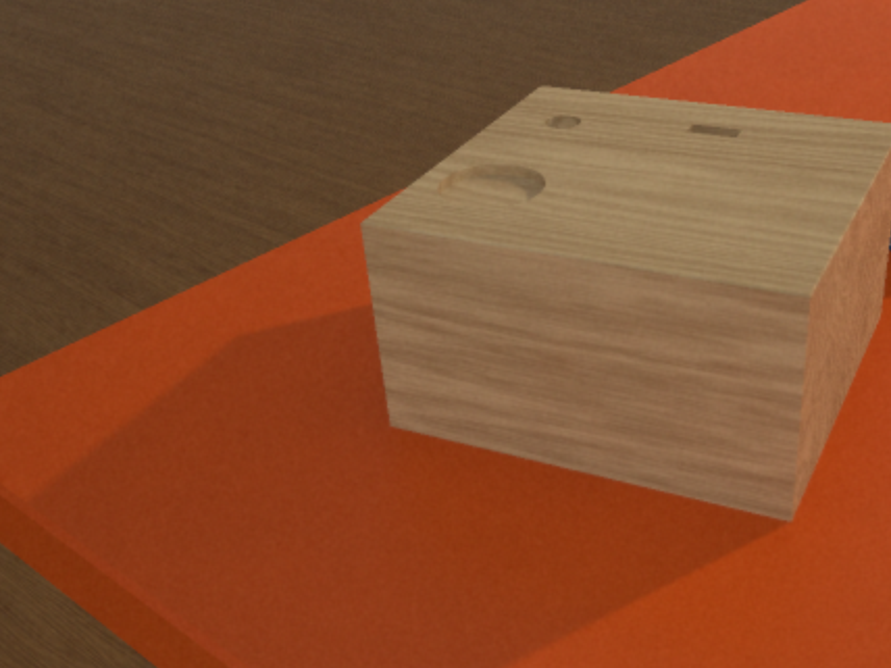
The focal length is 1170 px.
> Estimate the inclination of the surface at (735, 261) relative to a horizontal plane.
approximately 0 degrees
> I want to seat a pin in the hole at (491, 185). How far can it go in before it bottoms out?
approximately 0.3 cm
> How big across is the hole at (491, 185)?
approximately 3.1 cm
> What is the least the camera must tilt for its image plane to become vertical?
approximately 30 degrees
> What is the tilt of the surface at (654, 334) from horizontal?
approximately 90 degrees
